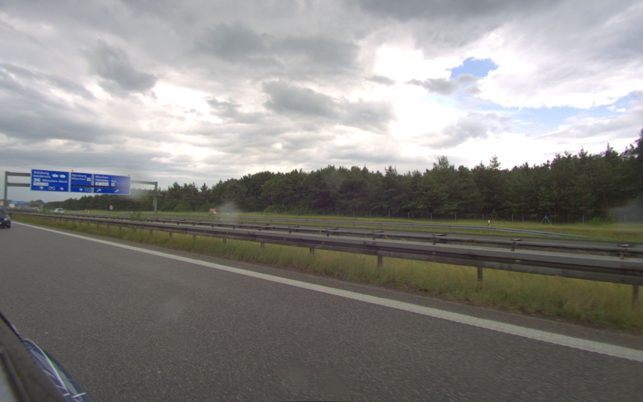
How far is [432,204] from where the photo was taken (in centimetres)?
5125

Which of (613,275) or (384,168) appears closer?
(613,275)

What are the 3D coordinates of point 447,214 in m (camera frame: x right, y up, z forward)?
(20.82, -2.23, 52.88)

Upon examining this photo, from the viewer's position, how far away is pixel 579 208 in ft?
138

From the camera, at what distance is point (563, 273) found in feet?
15.4

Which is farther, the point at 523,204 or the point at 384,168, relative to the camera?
the point at 384,168

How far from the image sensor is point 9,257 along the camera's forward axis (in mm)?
9857

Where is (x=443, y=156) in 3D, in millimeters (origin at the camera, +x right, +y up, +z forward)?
(25874, 8500, 68214)

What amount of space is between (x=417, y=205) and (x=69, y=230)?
1702 inches

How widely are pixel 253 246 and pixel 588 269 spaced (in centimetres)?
870

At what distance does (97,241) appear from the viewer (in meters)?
14.4

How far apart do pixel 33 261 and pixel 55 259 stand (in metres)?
0.50

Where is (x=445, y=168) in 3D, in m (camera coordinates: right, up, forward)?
(23.19, 5.58, 60.12)

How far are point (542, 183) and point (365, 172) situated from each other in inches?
1417

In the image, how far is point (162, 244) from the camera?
12431 mm

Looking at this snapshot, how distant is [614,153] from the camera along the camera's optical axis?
51.0m

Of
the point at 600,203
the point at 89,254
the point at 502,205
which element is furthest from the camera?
the point at 502,205

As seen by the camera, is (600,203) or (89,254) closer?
(89,254)

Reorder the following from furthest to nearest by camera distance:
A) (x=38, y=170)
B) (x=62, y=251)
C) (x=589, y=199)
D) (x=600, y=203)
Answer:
(x=38, y=170), (x=600, y=203), (x=589, y=199), (x=62, y=251)

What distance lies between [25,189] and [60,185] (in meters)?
6.39

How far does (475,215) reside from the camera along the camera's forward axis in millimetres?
48245

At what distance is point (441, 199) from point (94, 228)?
44.2 meters

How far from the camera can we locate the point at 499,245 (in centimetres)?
868
